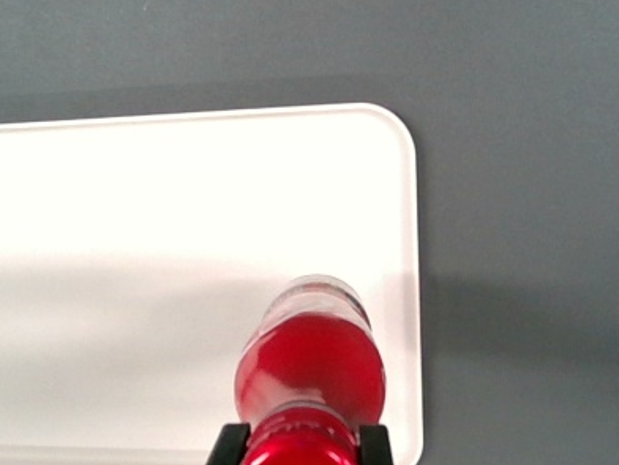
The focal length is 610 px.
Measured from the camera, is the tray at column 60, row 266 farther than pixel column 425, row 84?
Yes.
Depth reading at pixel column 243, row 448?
Pixel column 243, row 448 sits about 14.1 cm away.
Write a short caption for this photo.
Gripper holding a red bottle over a white tray
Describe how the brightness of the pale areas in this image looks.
The white surface is overexposed and shows little detail.
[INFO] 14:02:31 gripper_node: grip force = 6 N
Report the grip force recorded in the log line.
6 N
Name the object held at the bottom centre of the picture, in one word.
Bottle
